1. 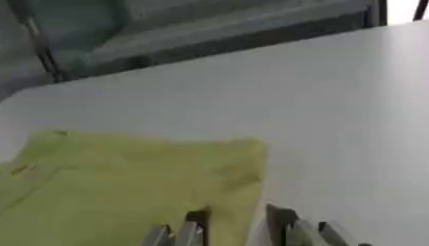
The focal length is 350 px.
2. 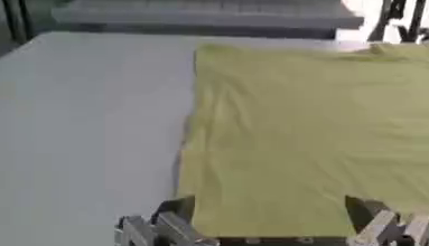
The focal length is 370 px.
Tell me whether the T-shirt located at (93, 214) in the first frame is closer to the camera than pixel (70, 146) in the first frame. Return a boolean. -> true
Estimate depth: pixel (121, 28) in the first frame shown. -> approx. 143.0 cm
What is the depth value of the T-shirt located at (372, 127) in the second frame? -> approx. 38.0 cm
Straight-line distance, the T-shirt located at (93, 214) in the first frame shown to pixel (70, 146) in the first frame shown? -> approx. 13.4 cm
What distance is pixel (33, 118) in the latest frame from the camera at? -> approx. 39.7 cm
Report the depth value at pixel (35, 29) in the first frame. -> approx. 107.4 cm
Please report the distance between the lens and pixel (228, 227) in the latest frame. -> approx. 26.0 cm
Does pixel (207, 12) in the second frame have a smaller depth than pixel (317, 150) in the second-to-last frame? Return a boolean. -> false
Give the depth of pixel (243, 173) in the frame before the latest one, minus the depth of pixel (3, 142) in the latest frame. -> -8.8 cm
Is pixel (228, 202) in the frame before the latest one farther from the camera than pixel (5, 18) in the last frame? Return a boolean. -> false
